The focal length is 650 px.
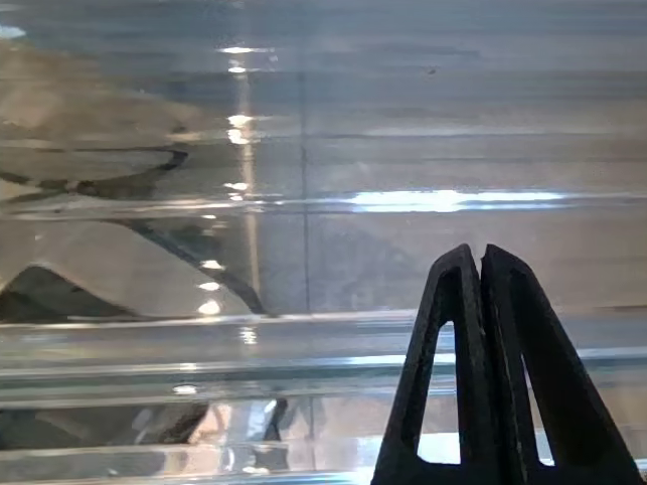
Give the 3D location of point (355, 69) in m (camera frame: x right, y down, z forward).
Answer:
(0.012, -0.063, 0.246)

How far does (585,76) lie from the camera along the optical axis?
24.3 centimetres

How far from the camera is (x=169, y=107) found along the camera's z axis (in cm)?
25.8

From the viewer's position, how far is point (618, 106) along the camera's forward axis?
0.241 metres

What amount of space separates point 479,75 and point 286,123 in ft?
0.245

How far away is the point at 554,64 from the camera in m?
0.241

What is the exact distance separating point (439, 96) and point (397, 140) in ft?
0.073

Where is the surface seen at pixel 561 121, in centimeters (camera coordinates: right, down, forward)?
(9.0, -4.7, 24.2)

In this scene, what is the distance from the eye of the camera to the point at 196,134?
25.6 centimetres

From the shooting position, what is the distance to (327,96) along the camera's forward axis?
25.1 centimetres

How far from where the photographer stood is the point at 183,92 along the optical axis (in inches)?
10.18

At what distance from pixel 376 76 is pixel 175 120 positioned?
0.077m

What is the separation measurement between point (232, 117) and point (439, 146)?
7.9 centimetres

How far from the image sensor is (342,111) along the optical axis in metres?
0.250

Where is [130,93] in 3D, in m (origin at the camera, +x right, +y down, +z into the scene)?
(-0.069, -0.054, 0.256)

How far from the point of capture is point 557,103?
0.797 feet

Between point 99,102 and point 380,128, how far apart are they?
102 millimetres
